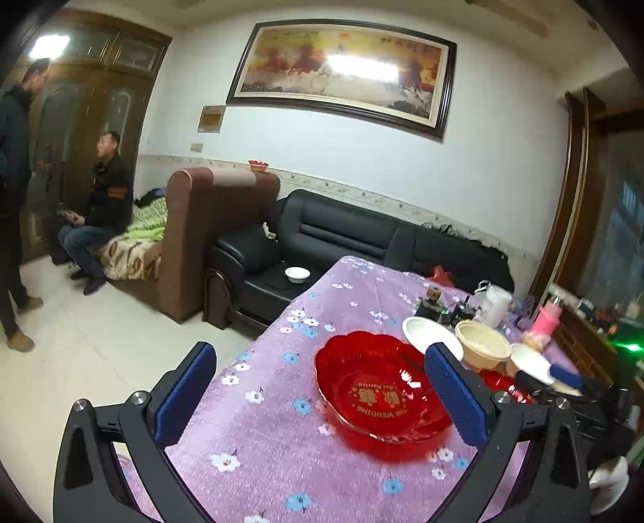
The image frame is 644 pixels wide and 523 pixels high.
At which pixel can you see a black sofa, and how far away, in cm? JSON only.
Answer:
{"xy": [342, 237], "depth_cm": 162.6}

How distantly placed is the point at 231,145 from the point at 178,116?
91.5cm

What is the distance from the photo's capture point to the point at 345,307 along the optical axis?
1.662ft

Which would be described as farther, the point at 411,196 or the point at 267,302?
the point at 411,196

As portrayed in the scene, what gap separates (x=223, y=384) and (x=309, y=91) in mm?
2085

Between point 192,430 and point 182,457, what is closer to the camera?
point 182,457

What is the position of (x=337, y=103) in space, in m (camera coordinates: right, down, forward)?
(0.134, -1.302, 1.595)

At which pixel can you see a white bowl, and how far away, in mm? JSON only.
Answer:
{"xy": [423, 332], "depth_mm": 439}

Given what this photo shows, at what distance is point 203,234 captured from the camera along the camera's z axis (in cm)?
122.6

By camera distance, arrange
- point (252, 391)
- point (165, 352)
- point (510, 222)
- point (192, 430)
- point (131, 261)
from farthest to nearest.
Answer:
point (510, 222) > point (131, 261) > point (165, 352) > point (252, 391) > point (192, 430)

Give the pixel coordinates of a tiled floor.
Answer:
[101, 342]

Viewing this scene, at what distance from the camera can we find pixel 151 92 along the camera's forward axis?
186.9 centimetres

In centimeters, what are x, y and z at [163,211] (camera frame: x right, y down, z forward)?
(-136.0, -51.7, 178.2)

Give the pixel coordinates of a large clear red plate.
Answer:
(382, 390)

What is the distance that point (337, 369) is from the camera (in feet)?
1.003

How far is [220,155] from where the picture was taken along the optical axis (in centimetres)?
197.4

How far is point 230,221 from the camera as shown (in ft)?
4.603

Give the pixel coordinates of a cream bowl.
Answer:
(483, 346)

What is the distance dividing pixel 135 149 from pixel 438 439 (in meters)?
3.455

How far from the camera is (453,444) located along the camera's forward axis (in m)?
0.230

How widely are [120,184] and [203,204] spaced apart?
853 mm

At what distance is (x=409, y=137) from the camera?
5.112 feet
